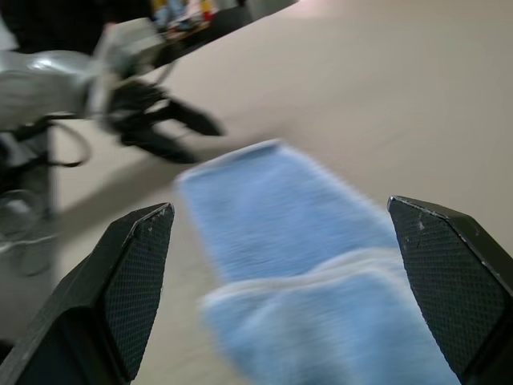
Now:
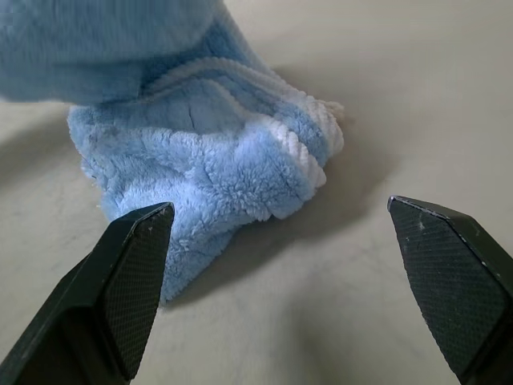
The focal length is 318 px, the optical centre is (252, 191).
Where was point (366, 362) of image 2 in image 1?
out of view
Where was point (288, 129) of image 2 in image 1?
hidden
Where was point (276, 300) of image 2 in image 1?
out of view
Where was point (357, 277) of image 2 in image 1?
out of view
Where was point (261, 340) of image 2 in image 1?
out of view
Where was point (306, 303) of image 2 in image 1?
out of view
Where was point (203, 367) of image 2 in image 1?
out of view
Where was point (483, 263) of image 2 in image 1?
on the gripper
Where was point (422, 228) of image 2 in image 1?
on the gripper
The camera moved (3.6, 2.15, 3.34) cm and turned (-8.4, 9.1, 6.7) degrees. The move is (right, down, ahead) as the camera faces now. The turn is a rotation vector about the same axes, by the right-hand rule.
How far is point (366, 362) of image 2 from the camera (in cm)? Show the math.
Match in image 1: out of view, so can't triangulate
Depth by eye ~ 10.6 cm
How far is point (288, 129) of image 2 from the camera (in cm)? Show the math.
Match in image 1: hidden, so can't triangulate
Depth by eye ~ 13.0 cm
